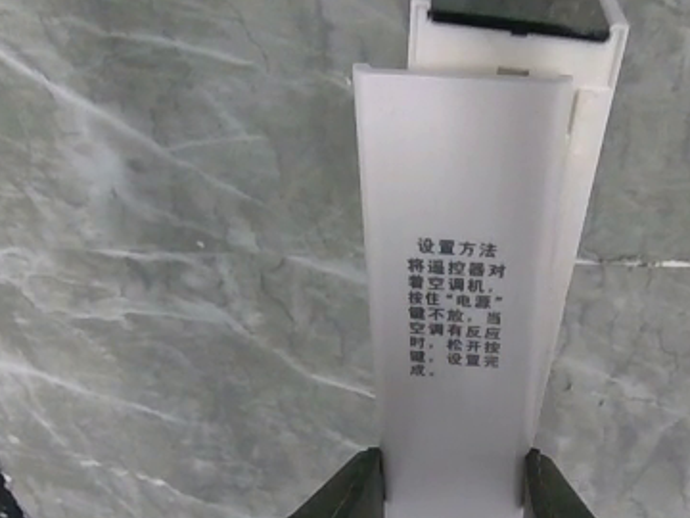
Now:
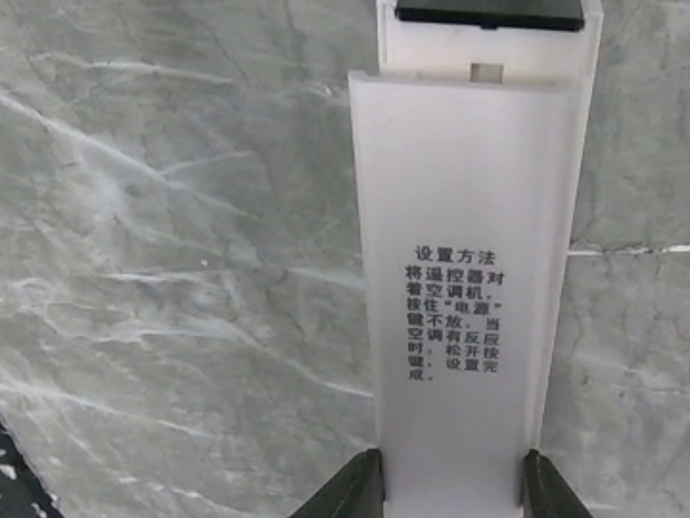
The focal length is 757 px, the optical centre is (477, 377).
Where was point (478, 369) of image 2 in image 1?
[479, 364]
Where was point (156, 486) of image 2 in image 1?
[119, 471]
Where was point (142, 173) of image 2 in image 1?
[148, 148]
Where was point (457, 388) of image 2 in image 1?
[457, 384]
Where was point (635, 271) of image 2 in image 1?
[627, 283]
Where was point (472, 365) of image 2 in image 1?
[473, 360]
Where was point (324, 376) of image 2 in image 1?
[310, 368]
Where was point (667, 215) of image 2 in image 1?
[664, 231]
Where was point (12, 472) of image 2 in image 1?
out of view
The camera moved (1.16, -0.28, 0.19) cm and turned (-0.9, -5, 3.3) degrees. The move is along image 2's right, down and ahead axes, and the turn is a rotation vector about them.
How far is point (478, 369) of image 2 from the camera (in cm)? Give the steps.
Same point in image 1: (479, 364)
Lens distortion: small
Without the rotation = (479, 364) rotated by (0.9, 5, -3.3) degrees = (544, 350)
Disparity in x = 544 − 478 = 66 px
Pixels from centre = 544 − 477 = 67 px
Depth = (focal length × move right − pixels from centre × move ahead) ÷ disparity = (757 × 1.16 − 67 × 0.19) ÷ 66 = (878.12 − 12.73) ÷ 66 = 865.39 ÷ 66 = 13.1 cm
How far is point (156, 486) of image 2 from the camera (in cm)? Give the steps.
Same point in image 1: (119, 471)
Lens distortion: small
Without the rotation = (119, 471) rotated by (0.9, 5, -3.3) degrees = (203, 474)
Disparity in x = 203 − 156 = 47 px
Pixels from centre = 203 − 477 = -274 px
Depth = (focal length × move right − pixels from centre × move ahead) ÷ disparity = (757 × 1.16 − (-274) × 0.19) ÷ 47 = (878.12 − (-52.06)) ÷ 47 = 930.18 ÷ 47 = 19.8 cm
